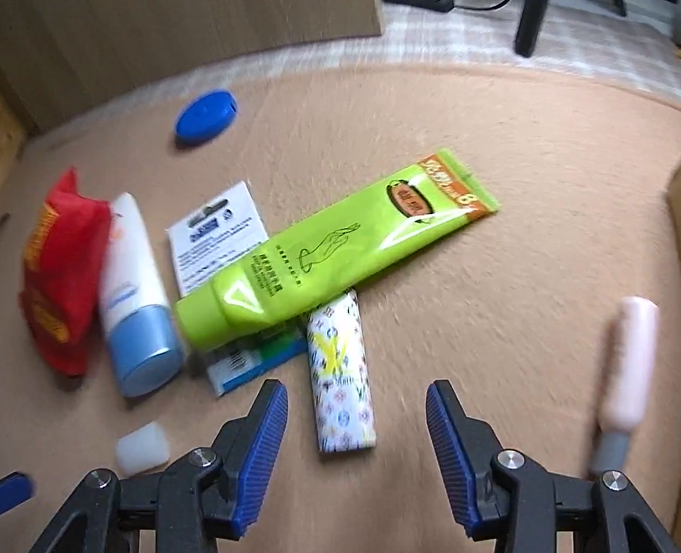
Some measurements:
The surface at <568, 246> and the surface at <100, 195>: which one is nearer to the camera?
the surface at <568, 246>

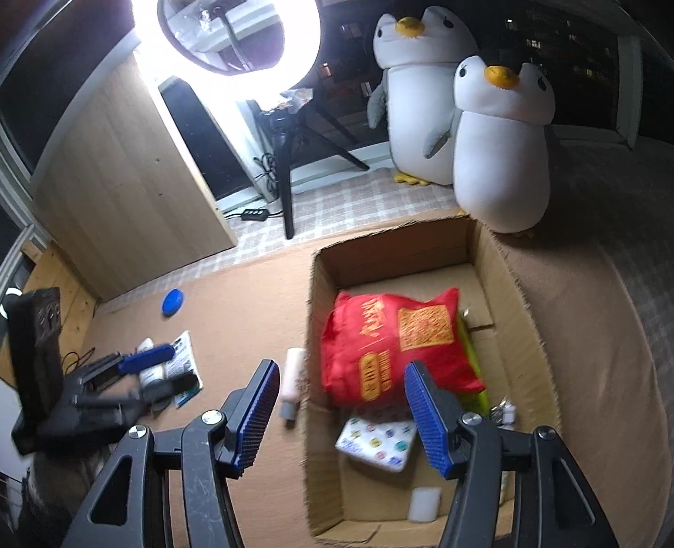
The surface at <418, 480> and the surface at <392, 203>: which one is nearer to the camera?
the surface at <418, 480>

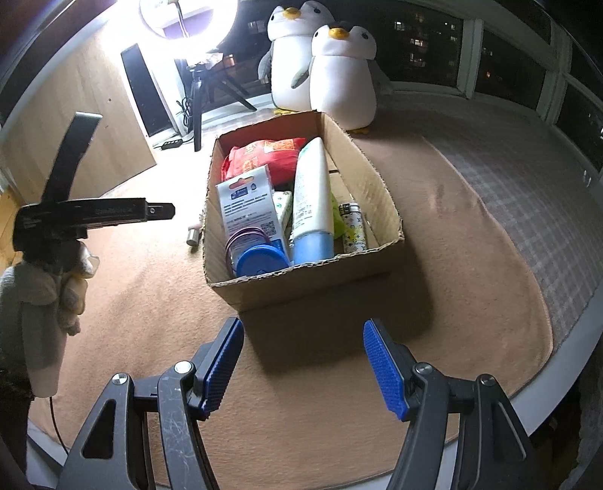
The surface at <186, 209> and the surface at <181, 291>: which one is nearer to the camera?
the surface at <181, 291>

